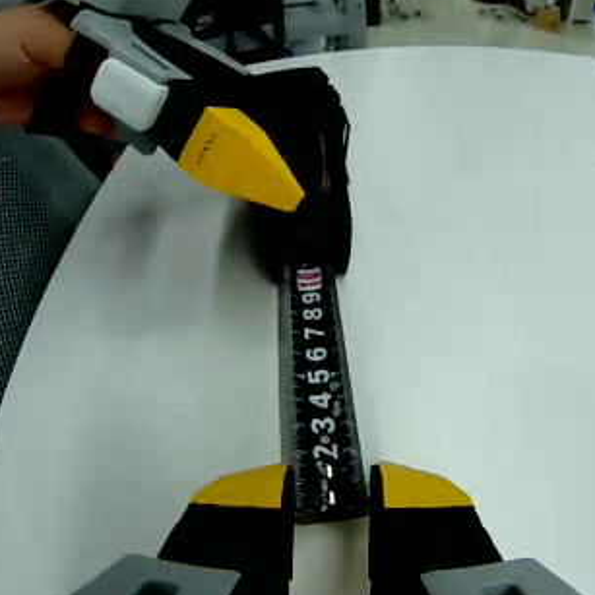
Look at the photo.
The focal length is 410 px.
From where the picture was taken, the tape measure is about 14.4 cm away.
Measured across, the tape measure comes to 2.5 cm.
